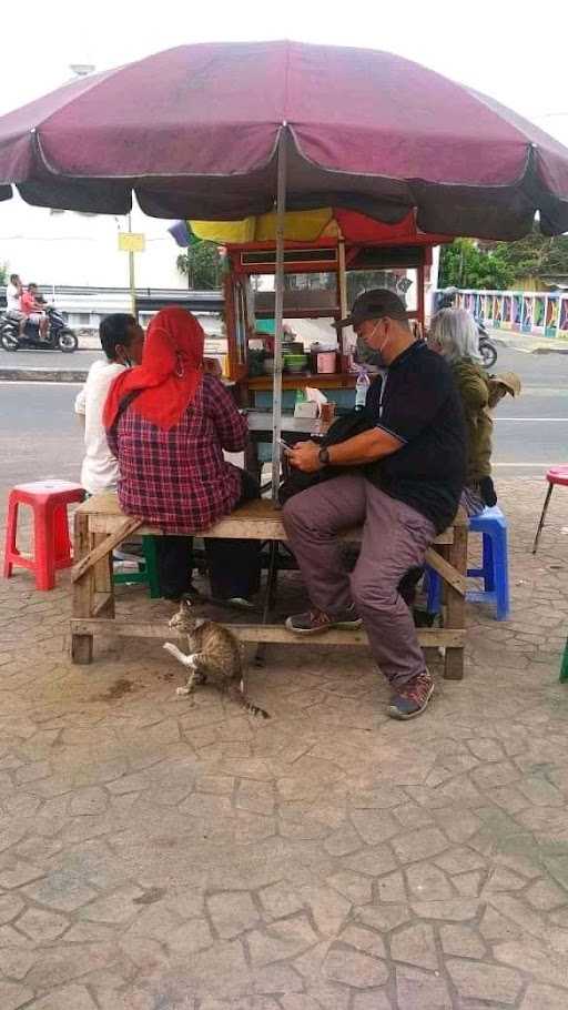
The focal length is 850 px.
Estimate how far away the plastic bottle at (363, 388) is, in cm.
505.9
